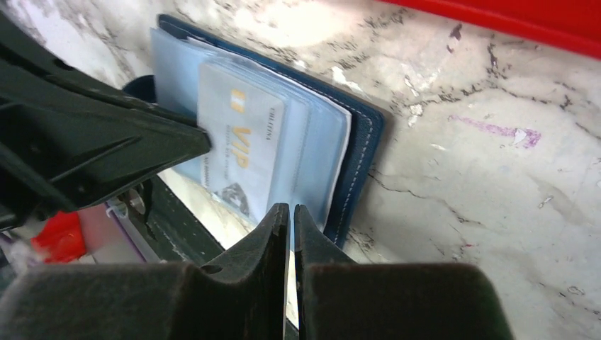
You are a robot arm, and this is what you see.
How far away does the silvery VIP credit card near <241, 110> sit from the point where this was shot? Depth: 15.4 centimeters.
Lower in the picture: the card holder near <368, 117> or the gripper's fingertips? In the picture, the gripper's fingertips appear lower than the card holder near <368, 117>.
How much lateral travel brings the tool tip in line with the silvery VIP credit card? Approximately 2.5 centimeters left.
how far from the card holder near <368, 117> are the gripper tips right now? The card holder near <368, 117> is 5.8 centimeters away.
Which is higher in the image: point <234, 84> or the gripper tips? In the image, point <234, 84> appears higher than the gripper tips.
